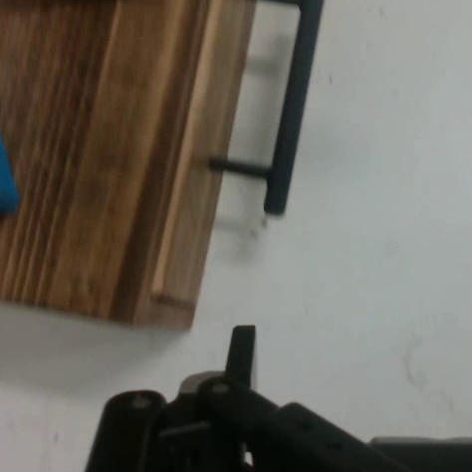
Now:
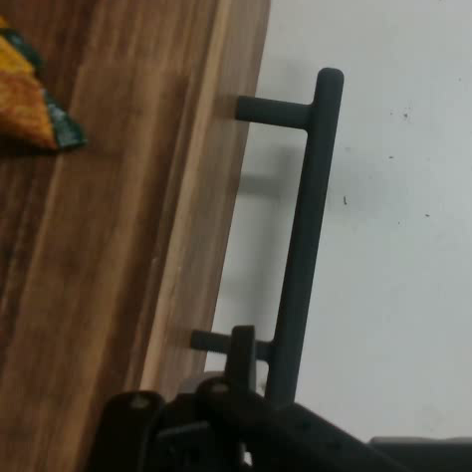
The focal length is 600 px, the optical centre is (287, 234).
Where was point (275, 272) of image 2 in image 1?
[271, 132]
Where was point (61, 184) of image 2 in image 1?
[118, 18]
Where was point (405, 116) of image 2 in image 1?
[380, 11]
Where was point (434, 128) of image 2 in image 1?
[403, 21]
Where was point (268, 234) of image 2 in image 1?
[266, 103]
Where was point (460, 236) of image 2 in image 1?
[419, 106]
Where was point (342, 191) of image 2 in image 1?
[326, 70]
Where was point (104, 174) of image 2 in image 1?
[149, 12]
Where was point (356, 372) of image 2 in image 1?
[333, 209]
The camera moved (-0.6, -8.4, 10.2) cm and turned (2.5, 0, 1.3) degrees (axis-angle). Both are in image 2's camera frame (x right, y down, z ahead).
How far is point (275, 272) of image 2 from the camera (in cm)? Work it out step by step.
Same point in image 1: (271, 132)
Lens distortion: small
Corrected for the turn = (271, 132) rotated by (-2.5, 0, -1.3) degrees = (269, 159)
Parallax in y = 159 - 272 = -113 px
Pixels from centre = 159 - 234 = -75 px
Depth = (focal length * move down - pixels from centre * move ahead) / parallax = (600 * (-8.4) - (-75) * 10.2) / (-113) = (-5040 - (-765)) / (-113) = -4275 / (-113) = 37.8 cm
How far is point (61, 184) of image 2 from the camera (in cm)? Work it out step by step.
Same point in image 1: (118, 18)
Lens distortion: small
Corrected for the turn = (118, 18) rotated by (-2.5, 0, -1.3) degrees = (116, 51)
Parallax in y = 51 - 184 = -133 px
Pixels from centre = 51 - 234 = -183 px
Depth = (focal length * move down - pixels from centre * move ahead) / parallax = (600 * (-8.4) - (-183) * 10.2) / (-133) = (-5040 - (-1866.6)) / (-133) = -3173.4 / (-133) = 23.9 cm
